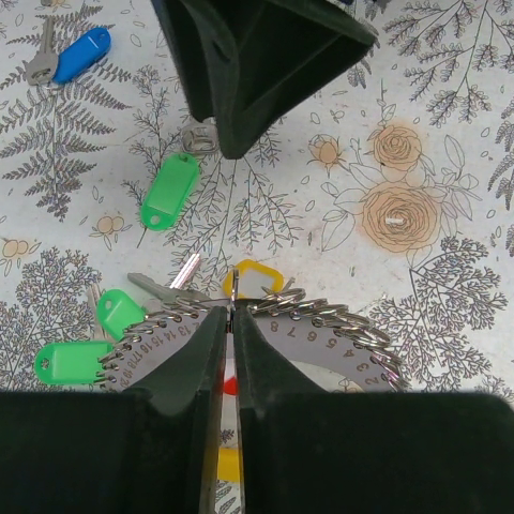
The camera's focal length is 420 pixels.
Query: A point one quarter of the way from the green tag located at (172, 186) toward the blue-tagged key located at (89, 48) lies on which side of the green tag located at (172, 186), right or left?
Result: Left
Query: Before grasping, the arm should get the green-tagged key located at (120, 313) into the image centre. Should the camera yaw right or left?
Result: Left
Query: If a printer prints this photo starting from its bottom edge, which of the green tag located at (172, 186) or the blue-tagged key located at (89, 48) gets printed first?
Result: The green tag
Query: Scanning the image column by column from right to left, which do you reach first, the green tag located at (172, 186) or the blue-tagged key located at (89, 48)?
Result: The green tag
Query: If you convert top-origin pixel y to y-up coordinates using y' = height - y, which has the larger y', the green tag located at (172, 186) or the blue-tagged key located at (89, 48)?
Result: The blue-tagged key
